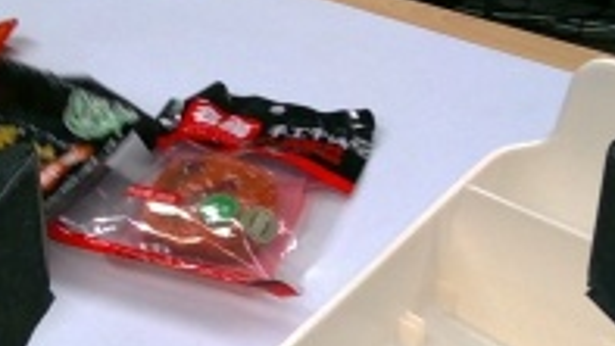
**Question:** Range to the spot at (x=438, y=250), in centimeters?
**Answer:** Close to 26 centimeters.

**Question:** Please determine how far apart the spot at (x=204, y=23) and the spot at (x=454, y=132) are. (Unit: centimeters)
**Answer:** 21 centimeters or so.

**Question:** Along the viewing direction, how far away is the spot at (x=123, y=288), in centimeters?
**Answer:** Somewhere near 29 centimeters.

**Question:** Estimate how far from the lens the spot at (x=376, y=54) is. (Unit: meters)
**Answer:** Estimated at 0.45 meters.

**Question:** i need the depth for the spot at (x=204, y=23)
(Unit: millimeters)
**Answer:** I'd say 491 millimeters.

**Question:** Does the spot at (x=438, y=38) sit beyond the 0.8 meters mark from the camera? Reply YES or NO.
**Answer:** NO.

